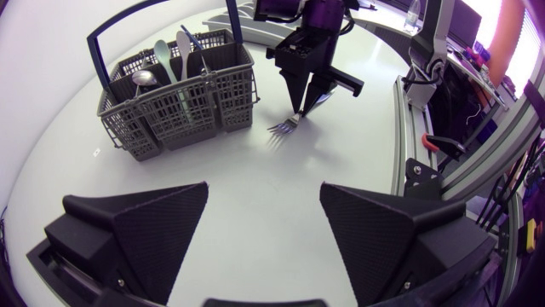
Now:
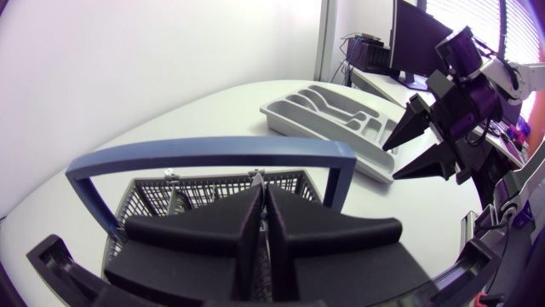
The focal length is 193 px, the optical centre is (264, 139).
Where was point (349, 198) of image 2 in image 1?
hidden
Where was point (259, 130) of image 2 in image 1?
hidden
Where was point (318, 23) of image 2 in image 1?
out of view
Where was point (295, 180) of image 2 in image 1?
[222, 36]
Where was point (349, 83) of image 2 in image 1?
hidden
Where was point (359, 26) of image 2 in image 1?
out of view
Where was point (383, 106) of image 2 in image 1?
hidden
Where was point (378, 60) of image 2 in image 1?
out of view
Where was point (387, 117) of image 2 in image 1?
hidden
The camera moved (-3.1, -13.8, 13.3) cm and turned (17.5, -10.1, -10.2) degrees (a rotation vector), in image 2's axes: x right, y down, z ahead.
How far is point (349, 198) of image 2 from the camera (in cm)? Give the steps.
Match in image 1: hidden, so can't triangulate
Depth by eye ≈ 32.6 cm
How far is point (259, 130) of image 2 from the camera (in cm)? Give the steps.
Match in image 1: hidden, so can't triangulate
Depth by eye ≈ 50.8 cm
